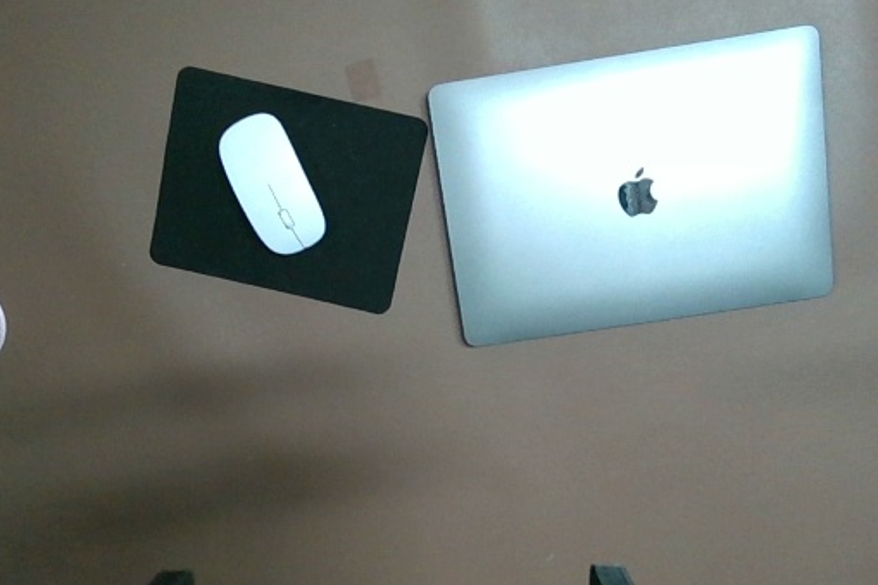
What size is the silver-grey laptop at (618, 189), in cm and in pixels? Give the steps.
Real span: about 30.0 cm
Edge pixels: (447, 215), (825, 159)
Span in the image = sqrt((825 - 447)^2 + (215 - 159)^2) = 382 px
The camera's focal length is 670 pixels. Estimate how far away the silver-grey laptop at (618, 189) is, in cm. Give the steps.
Distance from the camera = focal length * real span / span in the image = 670 * 30.0 / 382 = 52.6 cm
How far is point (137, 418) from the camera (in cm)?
58.4
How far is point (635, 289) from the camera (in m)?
0.542
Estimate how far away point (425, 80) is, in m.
0.526
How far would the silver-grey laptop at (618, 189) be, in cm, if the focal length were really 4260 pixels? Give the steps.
Distance from the camera = focal length * real span / span in the image = 4260 * 30.0 / 382 = 334.6 cm
